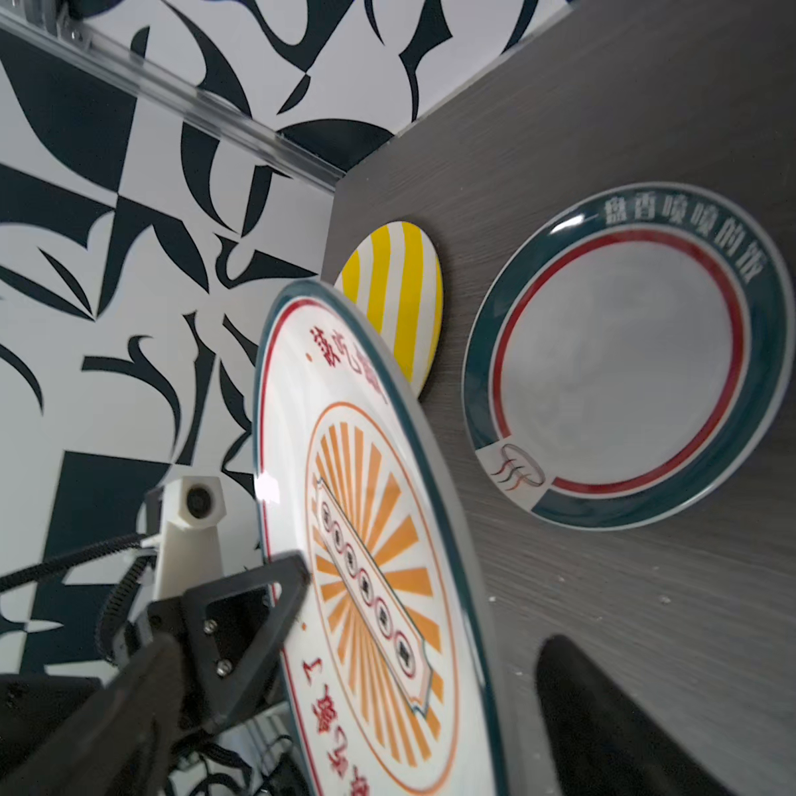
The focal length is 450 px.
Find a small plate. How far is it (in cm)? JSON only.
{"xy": [635, 330], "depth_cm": 27.7}
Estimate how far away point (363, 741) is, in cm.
17.8
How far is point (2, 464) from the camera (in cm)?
55.8
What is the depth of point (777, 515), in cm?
21.1
